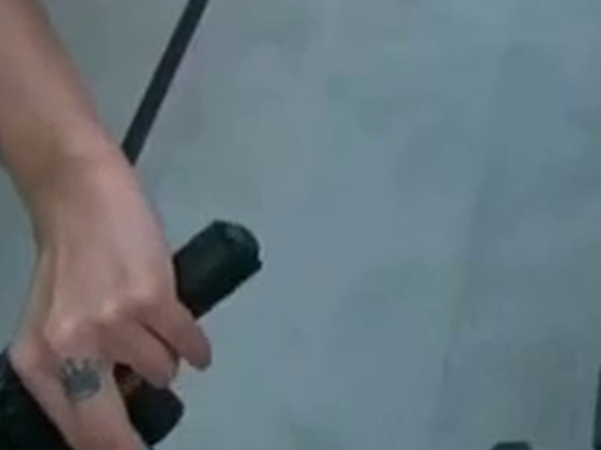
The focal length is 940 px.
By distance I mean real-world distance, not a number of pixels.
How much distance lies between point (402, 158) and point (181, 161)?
57.8 centimetres

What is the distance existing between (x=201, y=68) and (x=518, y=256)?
3.651 ft

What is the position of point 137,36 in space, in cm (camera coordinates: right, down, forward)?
(-40.0, -48.5, 269.1)

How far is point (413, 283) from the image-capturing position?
1714 mm

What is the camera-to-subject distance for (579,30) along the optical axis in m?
1.89

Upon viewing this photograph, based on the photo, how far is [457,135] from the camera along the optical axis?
6.190 ft

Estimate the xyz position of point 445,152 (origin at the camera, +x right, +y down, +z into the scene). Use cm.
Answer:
(29.0, -14.4, 187.3)

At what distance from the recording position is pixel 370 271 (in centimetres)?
178.2

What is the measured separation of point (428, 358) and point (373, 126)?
2.016ft

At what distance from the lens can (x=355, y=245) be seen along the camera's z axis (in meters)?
1.84

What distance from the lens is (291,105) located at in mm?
2199

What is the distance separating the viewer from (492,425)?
1452 mm

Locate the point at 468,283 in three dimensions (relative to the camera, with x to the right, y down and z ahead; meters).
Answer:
(0.298, 0.101, 1.649)

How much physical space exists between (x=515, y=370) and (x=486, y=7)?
36.29 inches

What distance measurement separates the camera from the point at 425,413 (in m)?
1.53

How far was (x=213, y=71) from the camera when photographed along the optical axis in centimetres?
242.7
